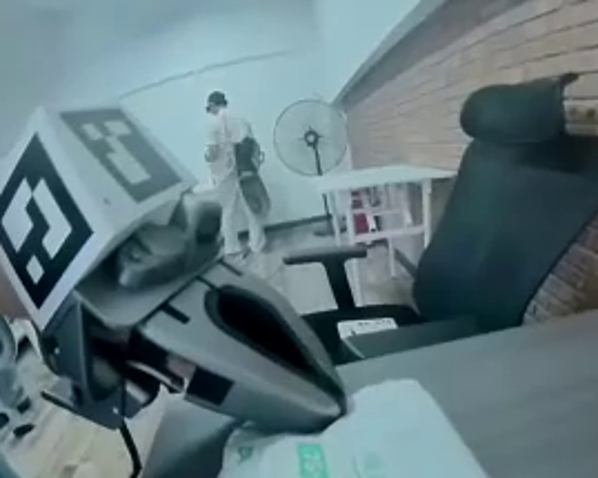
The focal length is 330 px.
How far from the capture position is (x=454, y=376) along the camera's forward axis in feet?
0.681

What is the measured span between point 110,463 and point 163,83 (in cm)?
396.1

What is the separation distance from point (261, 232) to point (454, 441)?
13.006 feet

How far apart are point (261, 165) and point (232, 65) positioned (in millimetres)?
1194

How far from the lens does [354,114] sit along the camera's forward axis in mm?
3512

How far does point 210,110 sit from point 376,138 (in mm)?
1864

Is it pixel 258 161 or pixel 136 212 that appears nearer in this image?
pixel 136 212

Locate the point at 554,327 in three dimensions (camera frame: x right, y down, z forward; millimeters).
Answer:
(223, 64, 235)

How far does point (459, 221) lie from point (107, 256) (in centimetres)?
93.7

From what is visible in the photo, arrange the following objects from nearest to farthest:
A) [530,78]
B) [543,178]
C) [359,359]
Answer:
1. [359,359]
2. [543,178]
3. [530,78]

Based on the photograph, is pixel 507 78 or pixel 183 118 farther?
pixel 183 118

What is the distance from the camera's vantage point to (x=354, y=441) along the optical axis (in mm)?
131

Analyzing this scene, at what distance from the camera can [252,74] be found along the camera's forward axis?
13.042 ft

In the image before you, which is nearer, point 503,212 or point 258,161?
point 503,212

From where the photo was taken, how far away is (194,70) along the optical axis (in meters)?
3.939

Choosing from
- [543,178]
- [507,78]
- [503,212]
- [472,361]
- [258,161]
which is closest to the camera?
[472,361]

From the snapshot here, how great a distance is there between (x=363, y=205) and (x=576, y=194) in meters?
1.053

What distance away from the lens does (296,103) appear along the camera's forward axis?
384.7 centimetres

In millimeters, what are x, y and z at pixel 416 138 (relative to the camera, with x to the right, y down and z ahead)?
(643, -592, 1898)

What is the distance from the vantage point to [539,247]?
61.2 cm

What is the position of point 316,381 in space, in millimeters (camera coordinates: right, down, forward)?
(8, 72, 161)

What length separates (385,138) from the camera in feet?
8.324

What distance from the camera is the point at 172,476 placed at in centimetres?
16.4
